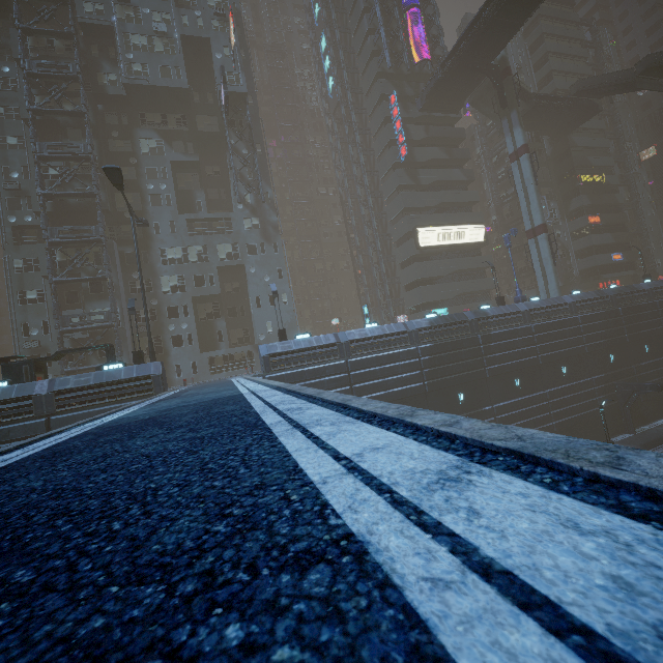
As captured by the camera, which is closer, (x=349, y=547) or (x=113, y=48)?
(x=349, y=547)

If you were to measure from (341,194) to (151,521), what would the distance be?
56.2m

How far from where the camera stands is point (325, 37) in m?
48.8

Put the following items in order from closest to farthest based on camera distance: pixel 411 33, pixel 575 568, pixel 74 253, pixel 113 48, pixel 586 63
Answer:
pixel 575 568 → pixel 74 253 → pixel 113 48 → pixel 411 33 → pixel 586 63

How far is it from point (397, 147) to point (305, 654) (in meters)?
48.1

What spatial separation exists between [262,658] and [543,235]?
4305cm

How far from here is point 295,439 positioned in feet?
8.06

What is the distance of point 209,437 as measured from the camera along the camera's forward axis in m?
3.14

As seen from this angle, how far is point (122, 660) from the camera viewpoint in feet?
2.42

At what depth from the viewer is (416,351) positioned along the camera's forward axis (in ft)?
85.0

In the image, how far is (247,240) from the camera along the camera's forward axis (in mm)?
37219

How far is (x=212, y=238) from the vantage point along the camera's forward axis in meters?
36.1

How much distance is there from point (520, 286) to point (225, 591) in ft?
202

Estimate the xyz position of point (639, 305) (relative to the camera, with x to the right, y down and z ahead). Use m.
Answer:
(32.16, -2.76, 34.59)

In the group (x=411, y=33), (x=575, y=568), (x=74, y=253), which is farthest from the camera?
(x=411, y=33)

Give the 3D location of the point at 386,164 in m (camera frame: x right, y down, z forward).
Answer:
(7.21, -21.76, 43.12)

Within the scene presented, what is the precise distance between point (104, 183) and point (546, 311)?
1741 inches

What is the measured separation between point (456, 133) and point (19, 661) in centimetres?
5498

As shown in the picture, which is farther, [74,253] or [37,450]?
[74,253]

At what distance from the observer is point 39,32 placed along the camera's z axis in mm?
31125

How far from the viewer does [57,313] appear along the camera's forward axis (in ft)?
94.5

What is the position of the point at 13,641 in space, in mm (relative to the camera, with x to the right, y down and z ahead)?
(-822, 803, 858)

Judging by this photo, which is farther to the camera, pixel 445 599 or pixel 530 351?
pixel 530 351
